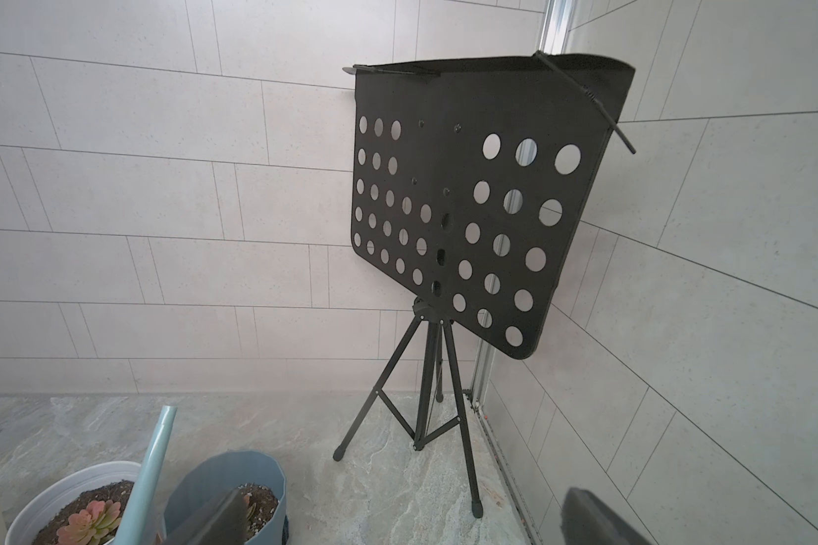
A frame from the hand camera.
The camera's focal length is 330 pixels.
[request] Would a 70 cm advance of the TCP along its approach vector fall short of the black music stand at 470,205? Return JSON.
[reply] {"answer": false}
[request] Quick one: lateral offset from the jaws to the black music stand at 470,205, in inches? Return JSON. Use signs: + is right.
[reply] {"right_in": 3.0}
